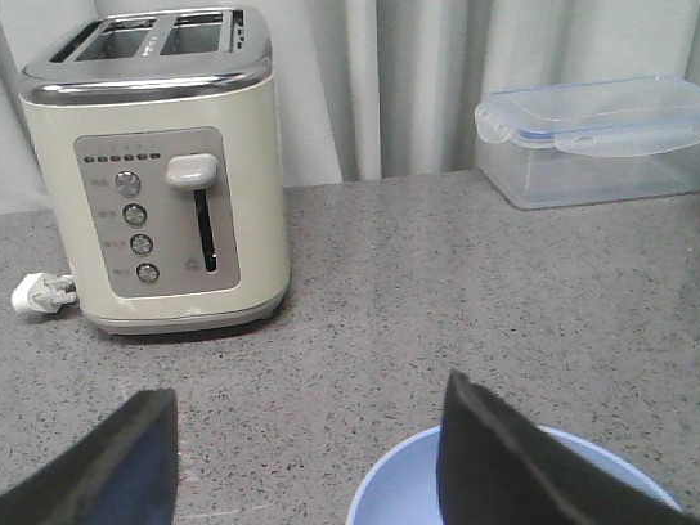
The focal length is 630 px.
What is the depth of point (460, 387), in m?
0.109
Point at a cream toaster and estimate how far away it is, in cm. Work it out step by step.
Position in the image: (151, 106)
Edges: (45, 182), (278, 161)
Span in the image = sqrt((278 - 45)^2 + (182 - 161)^2) = 234 px
True span ≈ 14.1 cm
Depth = focal length * true span / span in the image = 630 * 14.1 / 234 = 38.0 cm
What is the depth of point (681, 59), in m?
0.636
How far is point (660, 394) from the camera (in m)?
0.375
